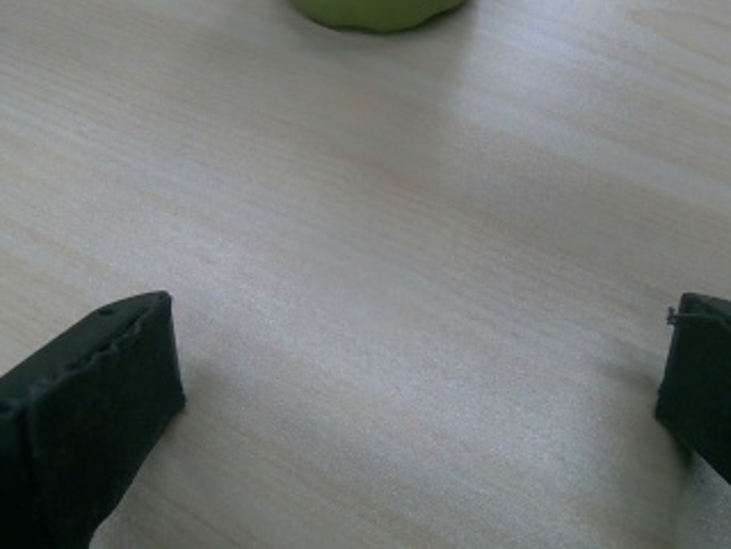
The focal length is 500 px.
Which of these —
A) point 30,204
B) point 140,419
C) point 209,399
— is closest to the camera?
point 140,419

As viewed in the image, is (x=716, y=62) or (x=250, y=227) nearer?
(x=250, y=227)

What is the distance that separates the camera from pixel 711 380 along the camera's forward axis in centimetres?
7.1

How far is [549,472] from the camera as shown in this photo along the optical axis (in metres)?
0.093

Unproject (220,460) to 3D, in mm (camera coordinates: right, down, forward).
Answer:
(-28, 36, 95)

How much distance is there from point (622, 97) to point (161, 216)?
12.5 centimetres

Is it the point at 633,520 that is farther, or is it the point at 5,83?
the point at 5,83

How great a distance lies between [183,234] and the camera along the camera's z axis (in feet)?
0.384

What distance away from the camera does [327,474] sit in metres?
0.094

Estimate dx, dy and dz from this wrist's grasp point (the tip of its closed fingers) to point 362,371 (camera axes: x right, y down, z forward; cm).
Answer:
(-1.1, 1.3, -1.0)

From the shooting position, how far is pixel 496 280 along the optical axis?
0.364 ft

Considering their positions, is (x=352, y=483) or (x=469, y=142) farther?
(x=469, y=142)

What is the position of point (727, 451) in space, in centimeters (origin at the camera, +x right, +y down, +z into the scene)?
(5.1, 2.5, 6.9)

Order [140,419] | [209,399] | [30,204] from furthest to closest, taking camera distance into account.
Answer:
[30,204]
[209,399]
[140,419]

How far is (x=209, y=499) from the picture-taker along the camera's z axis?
92 millimetres

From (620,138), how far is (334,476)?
10.9 cm

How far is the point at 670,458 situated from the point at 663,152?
0.076 m

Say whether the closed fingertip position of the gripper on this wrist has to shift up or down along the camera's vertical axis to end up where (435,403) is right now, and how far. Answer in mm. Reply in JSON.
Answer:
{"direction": "down", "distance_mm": 19}

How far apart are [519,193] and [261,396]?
0.251 ft

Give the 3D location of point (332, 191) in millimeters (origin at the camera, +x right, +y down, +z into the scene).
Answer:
(-8, -20, 122)

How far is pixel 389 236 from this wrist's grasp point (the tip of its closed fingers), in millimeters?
16

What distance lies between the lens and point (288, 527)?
9.0 centimetres

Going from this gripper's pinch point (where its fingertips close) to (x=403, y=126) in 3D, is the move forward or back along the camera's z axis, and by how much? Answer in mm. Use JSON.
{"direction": "forward", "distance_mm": 18}

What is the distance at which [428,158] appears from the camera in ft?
0.413

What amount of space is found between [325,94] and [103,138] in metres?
0.059

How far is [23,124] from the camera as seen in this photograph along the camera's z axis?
0.133 metres

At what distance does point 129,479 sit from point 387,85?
0.367ft
